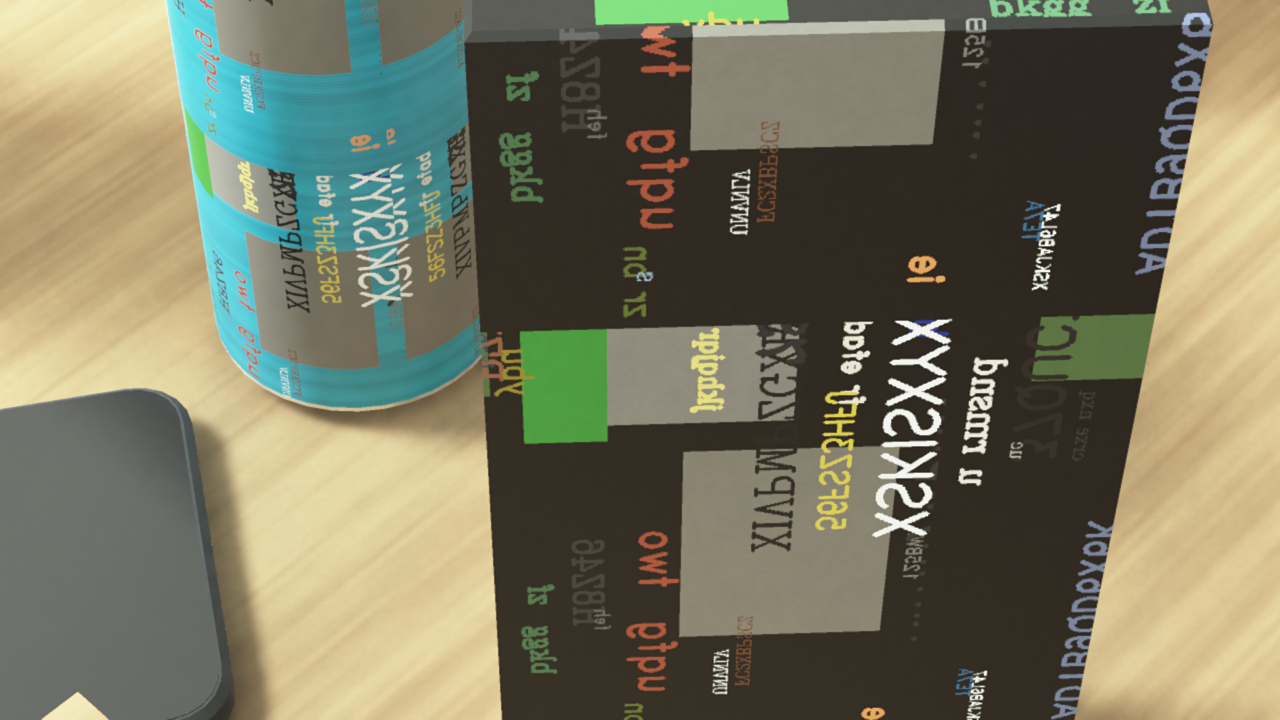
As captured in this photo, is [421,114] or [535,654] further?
[421,114]

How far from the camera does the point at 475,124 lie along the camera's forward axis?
0.966 ft

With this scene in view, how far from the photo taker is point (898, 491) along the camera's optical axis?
341 millimetres

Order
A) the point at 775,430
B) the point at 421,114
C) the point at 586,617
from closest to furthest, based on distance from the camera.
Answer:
the point at 775,430 → the point at 586,617 → the point at 421,114

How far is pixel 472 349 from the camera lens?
0.522 m

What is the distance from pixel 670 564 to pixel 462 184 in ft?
0.508

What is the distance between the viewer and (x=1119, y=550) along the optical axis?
0.504 metres

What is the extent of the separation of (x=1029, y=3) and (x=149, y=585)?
24.3cm

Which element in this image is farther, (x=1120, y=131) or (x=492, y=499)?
(x=492, y=499)

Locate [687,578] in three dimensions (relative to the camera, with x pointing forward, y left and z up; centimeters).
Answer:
(35.2, -0.6, -2.6)

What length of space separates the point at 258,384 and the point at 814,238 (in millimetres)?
231

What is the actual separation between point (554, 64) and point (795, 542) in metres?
0.082

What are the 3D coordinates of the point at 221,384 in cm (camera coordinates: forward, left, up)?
(52.8, 7.6, -0.4)

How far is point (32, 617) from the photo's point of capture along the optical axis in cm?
48.3

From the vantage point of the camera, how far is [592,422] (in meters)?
0.330

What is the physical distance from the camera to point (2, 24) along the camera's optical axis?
0.592 m

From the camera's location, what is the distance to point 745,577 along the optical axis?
0.352 m

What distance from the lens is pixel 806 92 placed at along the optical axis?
0.293 meters

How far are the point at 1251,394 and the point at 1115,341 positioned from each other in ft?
0.697

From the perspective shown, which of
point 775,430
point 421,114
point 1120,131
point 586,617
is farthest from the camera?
point 421,114

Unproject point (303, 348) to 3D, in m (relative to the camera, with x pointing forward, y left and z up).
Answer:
(0.508, 0.058, 0.002)

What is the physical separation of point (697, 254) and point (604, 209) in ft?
0.040
